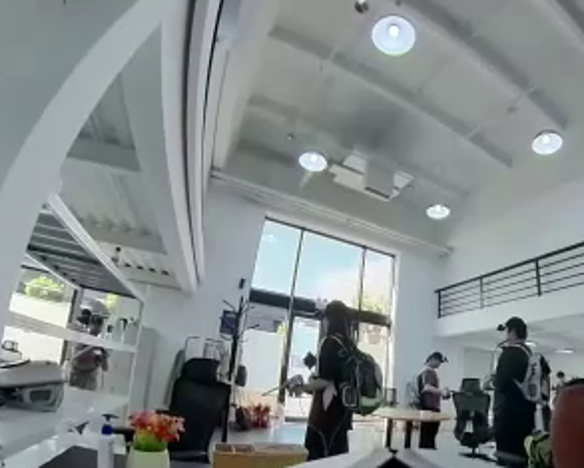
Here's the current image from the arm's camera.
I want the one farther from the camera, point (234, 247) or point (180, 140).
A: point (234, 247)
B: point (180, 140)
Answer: A
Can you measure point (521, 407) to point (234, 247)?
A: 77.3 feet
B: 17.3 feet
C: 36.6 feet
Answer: B
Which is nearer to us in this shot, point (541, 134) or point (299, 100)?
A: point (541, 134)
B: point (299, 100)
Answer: A
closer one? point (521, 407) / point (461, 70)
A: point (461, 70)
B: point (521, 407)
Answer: B
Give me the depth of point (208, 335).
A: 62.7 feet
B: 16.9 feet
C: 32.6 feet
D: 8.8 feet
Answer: B
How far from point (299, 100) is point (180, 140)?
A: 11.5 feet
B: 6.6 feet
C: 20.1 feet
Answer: A
